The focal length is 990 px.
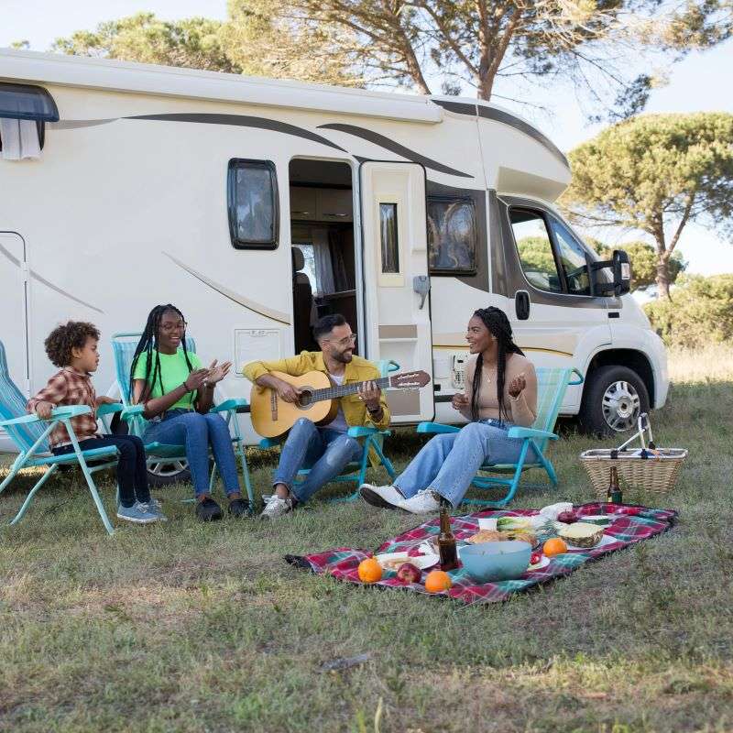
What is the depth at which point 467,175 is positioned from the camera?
22.3ft

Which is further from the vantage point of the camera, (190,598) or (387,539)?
(387,539)

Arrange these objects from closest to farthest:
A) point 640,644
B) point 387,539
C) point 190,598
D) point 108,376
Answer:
point 640,644 → point 190,598 → point 387,539 → point 108,376

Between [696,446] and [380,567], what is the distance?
12.1 ft

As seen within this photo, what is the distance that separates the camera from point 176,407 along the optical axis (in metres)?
5.27

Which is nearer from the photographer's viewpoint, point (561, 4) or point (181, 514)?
point (181, 514)

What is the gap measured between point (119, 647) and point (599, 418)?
5064mm

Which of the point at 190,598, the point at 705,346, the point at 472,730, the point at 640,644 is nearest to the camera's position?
the point at 472,730

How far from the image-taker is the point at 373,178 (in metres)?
6.41

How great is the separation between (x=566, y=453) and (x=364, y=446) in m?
1.85

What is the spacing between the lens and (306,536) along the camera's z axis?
4270 mm

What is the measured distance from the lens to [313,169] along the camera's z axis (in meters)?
7.38

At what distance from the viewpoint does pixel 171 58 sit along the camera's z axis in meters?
16.2

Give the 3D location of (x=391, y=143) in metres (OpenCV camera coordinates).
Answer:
(0.16, -1.46, 6.50)

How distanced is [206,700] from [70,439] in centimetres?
256

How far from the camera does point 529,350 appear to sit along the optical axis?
6.91 metres

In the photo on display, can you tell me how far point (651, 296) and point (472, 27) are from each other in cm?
1144

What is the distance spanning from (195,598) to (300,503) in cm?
172

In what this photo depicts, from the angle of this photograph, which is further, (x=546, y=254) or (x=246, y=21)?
(x=246, y=21)

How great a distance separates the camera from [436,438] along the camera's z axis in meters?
4.88

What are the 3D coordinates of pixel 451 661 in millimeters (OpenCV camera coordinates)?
(226, 789, 2654)

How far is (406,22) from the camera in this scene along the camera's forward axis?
13.2m

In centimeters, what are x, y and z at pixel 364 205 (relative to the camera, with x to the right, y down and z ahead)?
(-1, -103, 637)
